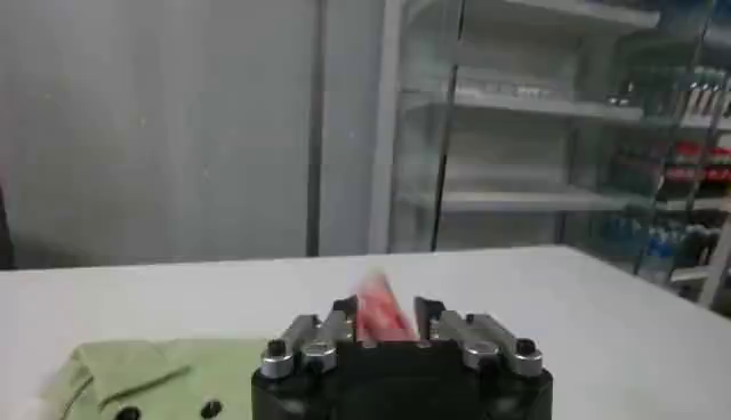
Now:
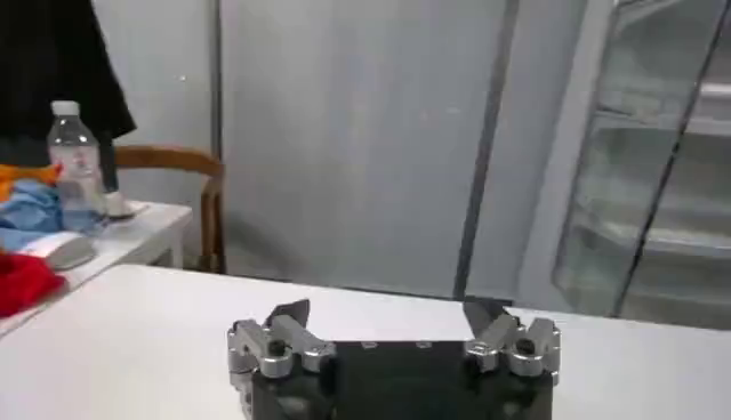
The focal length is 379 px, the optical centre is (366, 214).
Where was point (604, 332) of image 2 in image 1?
[359, 268]
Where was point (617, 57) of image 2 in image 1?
[409, 44]
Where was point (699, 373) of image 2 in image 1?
[427, 285]
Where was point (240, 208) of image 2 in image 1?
[38, 230]
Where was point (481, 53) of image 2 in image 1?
[298, 44]
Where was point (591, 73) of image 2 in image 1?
[394, 61]
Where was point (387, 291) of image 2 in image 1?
hidden
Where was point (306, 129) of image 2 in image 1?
[114, 129]
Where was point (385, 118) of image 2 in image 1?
[207, 112]
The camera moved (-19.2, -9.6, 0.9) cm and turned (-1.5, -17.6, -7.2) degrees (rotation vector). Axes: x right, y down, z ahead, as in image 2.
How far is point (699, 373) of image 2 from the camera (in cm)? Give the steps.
In image 1: (427, 285)
Lens distortion: small
With the camera's turn undone = (427, 285) rotated by (1.5, 17.6, 7.2) degrees = (546, 297)
Disparity in x = 546 - 699 = -153 px
Pixels from centre = 546 - 366 = 180 px
Depth = (focal length * move right - pixels from centre * move ahead) / disparity = (379 * (-19.2) - 180 * 0.9) / (-153) = (-7276.8 - 162) / (-153) = -7438.8 / (-153) = 48.6 cm
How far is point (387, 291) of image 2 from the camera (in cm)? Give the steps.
In image 1: hidden, so can't triangulate
Depth by eye ≈ 197.3 cm
